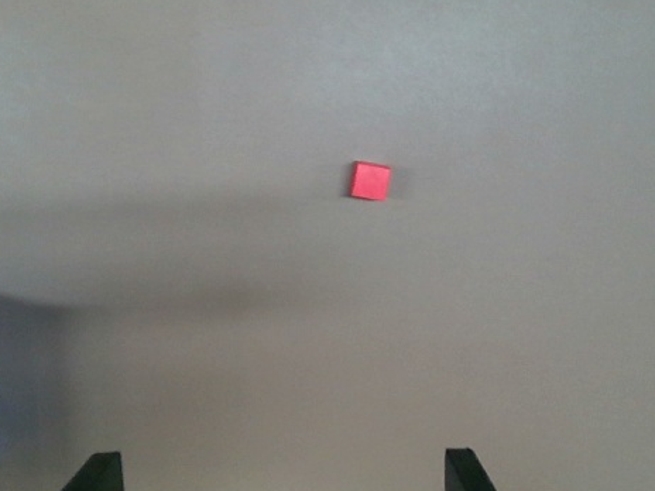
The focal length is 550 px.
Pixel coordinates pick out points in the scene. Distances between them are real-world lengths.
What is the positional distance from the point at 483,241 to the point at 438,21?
24.1cm

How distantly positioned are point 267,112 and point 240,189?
8.9 centimetres

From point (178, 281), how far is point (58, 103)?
0.758ft

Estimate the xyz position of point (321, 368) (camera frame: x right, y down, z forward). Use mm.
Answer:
(-8, 149, 654)

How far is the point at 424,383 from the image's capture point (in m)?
0.658

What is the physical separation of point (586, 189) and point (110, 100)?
20.76 inches

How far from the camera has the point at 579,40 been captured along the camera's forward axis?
0.572m

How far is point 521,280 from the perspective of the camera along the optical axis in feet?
2.066

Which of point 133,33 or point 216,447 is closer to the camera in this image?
point 133,33

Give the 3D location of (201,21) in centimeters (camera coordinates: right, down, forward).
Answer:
(-13.1, -23.1, 56.6)

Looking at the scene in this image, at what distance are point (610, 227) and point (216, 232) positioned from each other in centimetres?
44.4

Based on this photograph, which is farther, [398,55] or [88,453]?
[88,453]

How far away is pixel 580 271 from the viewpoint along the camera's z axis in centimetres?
62.8

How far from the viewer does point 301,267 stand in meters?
0.626

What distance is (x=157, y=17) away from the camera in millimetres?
565

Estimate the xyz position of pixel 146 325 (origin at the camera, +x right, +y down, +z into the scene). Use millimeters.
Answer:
(-214, 94, 640)

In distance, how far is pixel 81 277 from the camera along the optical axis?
0.627m

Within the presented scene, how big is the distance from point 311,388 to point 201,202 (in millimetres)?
258

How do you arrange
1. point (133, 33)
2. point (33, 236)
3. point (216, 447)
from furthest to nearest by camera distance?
point (216, 447) > point (33, 236) > point (133, 33)

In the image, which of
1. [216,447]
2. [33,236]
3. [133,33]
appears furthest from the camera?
[216,447]

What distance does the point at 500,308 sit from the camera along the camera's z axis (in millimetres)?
637

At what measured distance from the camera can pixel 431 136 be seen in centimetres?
59.3

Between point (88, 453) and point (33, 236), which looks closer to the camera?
point (33, 236)
